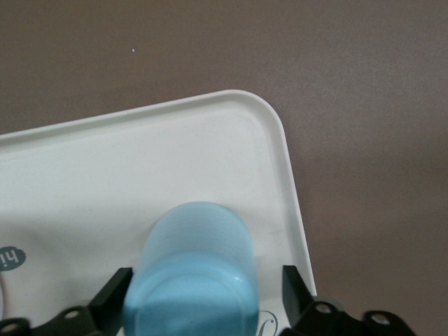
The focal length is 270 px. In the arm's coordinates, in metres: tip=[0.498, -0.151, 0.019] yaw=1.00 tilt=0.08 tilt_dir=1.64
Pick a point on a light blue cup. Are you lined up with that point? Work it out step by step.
Light blue cup: pixel (193, 286)
Spot straight below the gripper: (209, 273)
Gap right in the picture ≈ -0.006 m
Gap up in the picture ≈ 0.017 m (measured parallel to the ground, though from here the point appears below the landing spot)
Picture right, in the arm's axes = (cos(yaw), sin(yaw)) = (cos(1.00), sin(1.00)) = (0.540, 0.841)
Picture up, in the arm's axes = (-sin(yaw), cos(yaw)) = (-0.841, 0.540)
Move = gap right × picture right + gap up × picture up = -0.006 × (0.540, 0.841) + 0.017 × (-0.841, 0.540) = (-0.018, 0.004) m
Goal = tip + move = (0.498, -0.151) + (-0.018, 0.004) = (0.480, -0.147) m
Length of the move = √((-0.018)² + 0.004²) = 0.018 m
Lined up (within 0.02 m)? 0.018 < 0.02, so yes
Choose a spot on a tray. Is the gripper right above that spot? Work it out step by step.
Tray: pixel (87, 183)
Spot straight below the gripper: (209, 273)
Gap right in the picture ≈ -0.081 m
Gap up in the picture ≈ 0.055 m
Picture right, in the arm's axes = (cos(yaw), sin(yaw)) = (cos(1.00), sin(1.00)) = (0.540, 0.841)
Picture up, in the arm's axes = (-sin(yaw), cos(yaw)) = (-0.841, 0.540)
Move = gap right × picture right + gap up × picture up = -0.081 × (0.540, 0.841) + 0.055 × (-0.841, 0.540) = (-0.090, -0.038) m
Goal = tip + move = (0.498, -0.151) + (-0.090, -0.038) = (0.408, -0.189) m
Length of the move = √((-0.090)² + (-0.038)²) = 0.098 m
Lined up (within 0.02 m)? 0.098 ≥ 0.02, so no
